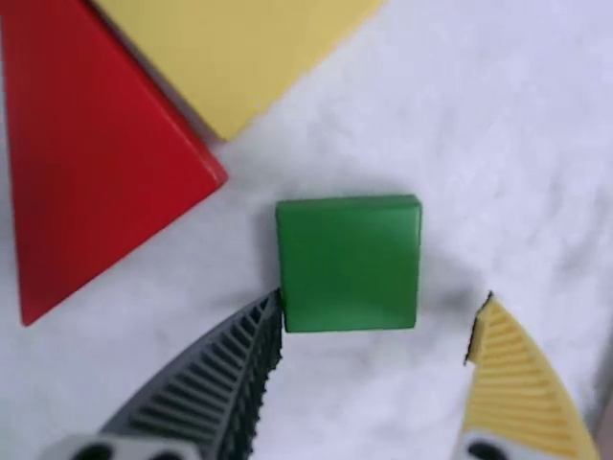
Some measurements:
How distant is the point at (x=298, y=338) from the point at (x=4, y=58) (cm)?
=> approx. 9.9 cm
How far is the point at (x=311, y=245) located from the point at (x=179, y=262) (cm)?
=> approx. 3.8 cm
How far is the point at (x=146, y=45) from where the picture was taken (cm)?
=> approx. 9.1 cm
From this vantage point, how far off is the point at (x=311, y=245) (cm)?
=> approx. 10.7 cm
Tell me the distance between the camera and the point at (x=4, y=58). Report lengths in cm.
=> approx. 9.3 cm
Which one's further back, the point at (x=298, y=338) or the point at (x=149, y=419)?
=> the point at (x=298, y=338)
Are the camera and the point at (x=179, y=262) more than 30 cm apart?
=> nope
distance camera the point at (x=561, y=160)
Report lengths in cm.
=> approx. 11.0 cm
